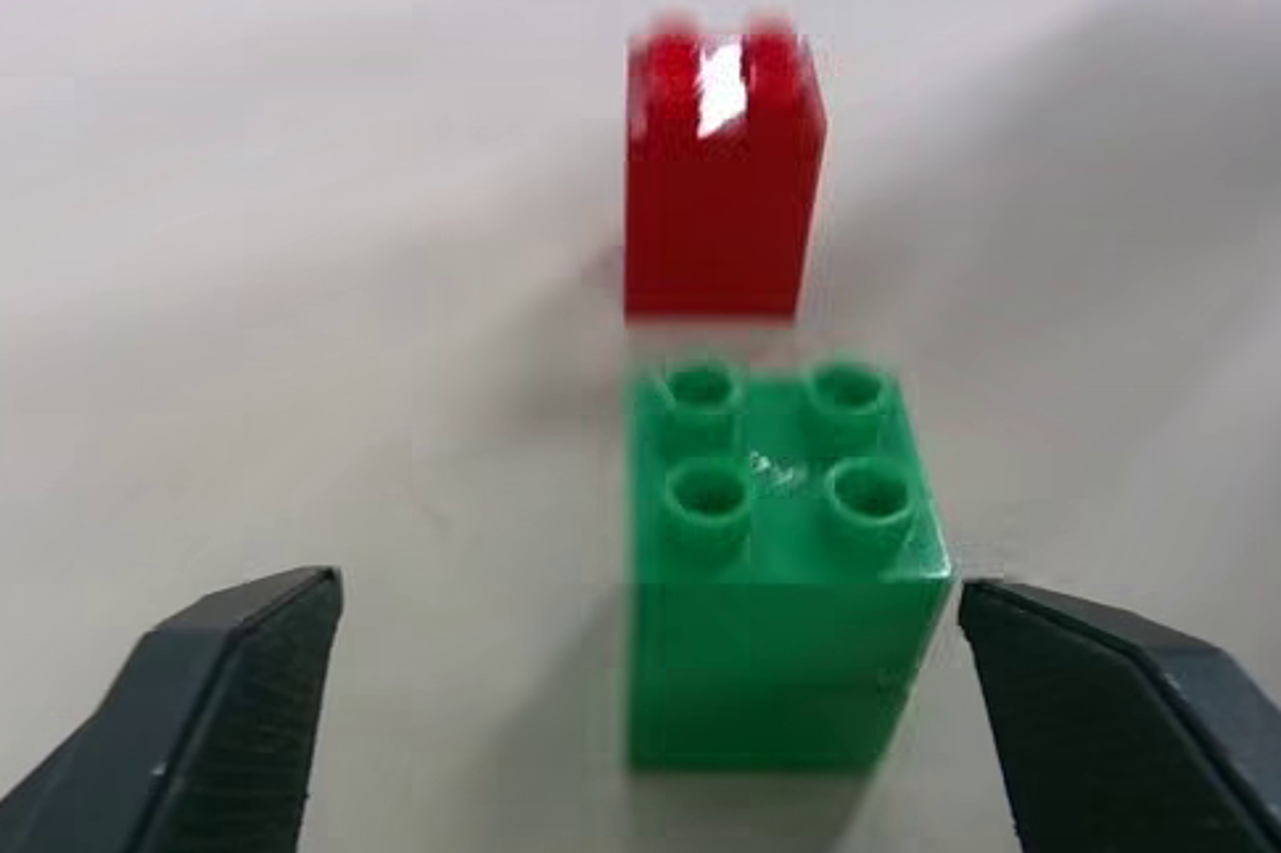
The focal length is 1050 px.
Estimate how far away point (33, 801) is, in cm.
6.4
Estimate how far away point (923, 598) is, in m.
0.109
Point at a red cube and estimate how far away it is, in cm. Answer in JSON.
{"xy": [719, 172], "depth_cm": 18.5}
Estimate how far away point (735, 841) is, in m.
0.125
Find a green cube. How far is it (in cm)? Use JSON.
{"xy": [780, 555], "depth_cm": 11.2}
